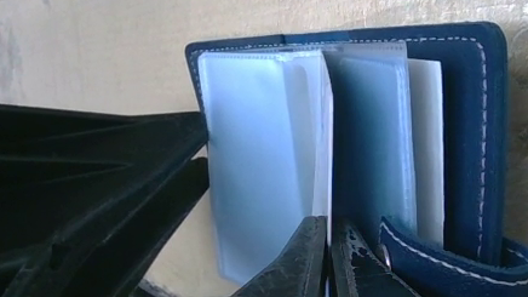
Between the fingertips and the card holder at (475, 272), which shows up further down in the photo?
the card holder at (475, 272)
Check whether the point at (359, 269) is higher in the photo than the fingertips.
no
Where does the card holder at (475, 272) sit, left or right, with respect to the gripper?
right
